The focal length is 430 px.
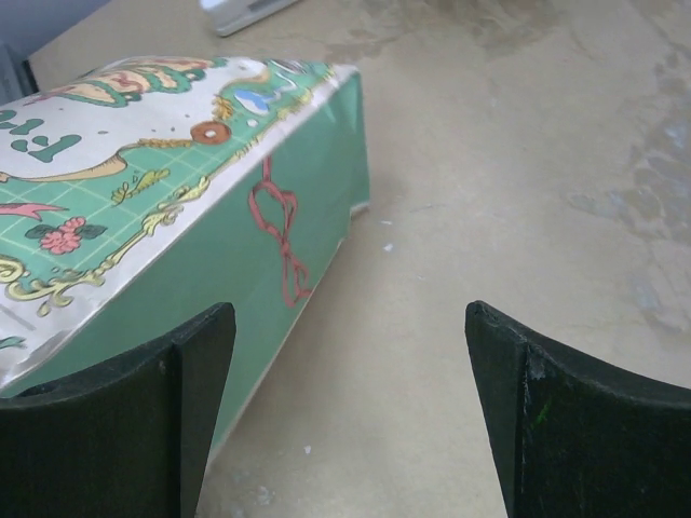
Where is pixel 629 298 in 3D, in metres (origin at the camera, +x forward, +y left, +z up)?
(0.293, -0.193, -0.023)

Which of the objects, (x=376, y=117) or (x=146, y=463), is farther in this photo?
(x=376, y=117)

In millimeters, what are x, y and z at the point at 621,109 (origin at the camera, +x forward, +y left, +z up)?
(336, -216, 125)

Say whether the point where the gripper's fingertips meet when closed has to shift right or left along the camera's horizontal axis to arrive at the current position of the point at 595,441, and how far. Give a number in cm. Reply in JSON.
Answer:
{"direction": "right", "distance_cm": 4.2}

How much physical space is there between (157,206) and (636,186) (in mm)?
328

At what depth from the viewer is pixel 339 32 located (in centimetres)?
42.6

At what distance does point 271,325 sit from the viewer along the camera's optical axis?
24.9 centimetres

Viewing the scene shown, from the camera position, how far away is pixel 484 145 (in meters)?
0.353

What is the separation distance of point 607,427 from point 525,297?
10.10 inches

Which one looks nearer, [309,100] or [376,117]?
[309,100]

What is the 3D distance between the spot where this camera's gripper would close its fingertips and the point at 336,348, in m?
0.185

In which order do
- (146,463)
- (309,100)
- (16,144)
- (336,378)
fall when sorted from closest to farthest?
1. (146,463)
2. (16,144)
3. (309,100)
4. (336,378)

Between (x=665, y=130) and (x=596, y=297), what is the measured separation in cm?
14.7

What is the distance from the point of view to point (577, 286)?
303 millimetres

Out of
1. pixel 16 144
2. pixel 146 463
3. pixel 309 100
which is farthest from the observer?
pixel 309 100

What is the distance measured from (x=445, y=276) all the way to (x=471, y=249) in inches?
1.16

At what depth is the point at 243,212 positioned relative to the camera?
0.206 metres

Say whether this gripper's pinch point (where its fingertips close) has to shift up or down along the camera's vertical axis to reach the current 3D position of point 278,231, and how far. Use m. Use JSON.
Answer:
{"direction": "up", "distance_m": 0.034}

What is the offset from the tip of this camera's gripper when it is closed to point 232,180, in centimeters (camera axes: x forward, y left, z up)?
(4.9, 5.5, 5.5)

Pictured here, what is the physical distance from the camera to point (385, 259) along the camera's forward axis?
1.120 feet

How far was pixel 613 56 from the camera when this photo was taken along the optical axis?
13.85 inches

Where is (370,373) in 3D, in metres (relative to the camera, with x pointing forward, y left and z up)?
(0.316, -0.014, -0.081)

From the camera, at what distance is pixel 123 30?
0.501 m

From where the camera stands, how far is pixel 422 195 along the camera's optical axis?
352mm

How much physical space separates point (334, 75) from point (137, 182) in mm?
143

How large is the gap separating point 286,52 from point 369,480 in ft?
1.323

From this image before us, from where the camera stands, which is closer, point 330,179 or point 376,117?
point 330,179
